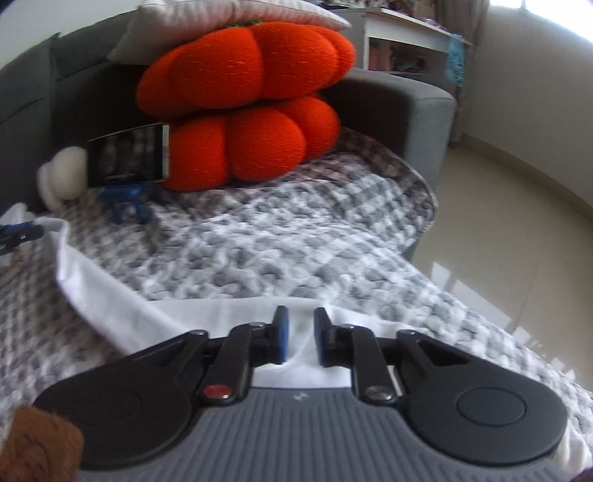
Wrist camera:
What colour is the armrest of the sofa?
Dark grey
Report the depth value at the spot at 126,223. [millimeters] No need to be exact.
351 millimeters
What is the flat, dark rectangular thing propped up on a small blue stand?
It looks like a smartphone held upright on its side.
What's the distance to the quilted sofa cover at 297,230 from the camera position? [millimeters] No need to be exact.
305 millimeters
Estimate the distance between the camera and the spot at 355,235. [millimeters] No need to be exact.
304 millimeters
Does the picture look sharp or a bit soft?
A bit soft and grainy
